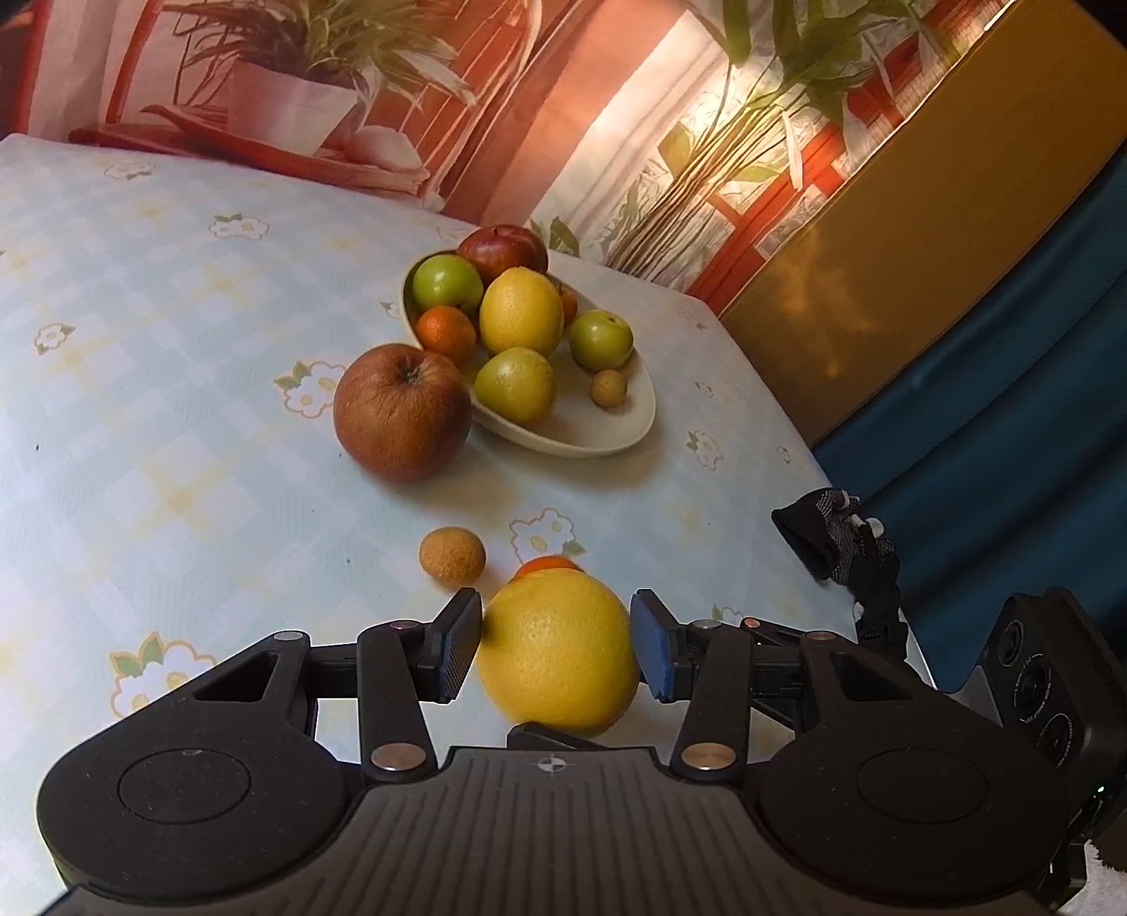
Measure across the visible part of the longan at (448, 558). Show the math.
True size ≈ 2.9 cm
Opposite edges: (420, 565), (485, 550)
Apparent size = sqrt((485 - 420)^2 + (565 - 550)^2) = 67 px
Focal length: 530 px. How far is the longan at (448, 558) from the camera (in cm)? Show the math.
Distance from the camera = focal length * true size / apparent size = 530 * 2.9 / 67 = 22.9 cm
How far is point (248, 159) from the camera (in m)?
0.409
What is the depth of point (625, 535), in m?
0.314
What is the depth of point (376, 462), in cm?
22.3
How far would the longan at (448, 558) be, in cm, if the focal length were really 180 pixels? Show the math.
Distance from the camera = focal length * true size / apparent size = 180 * 2.9 / 67 = 7.8 cm
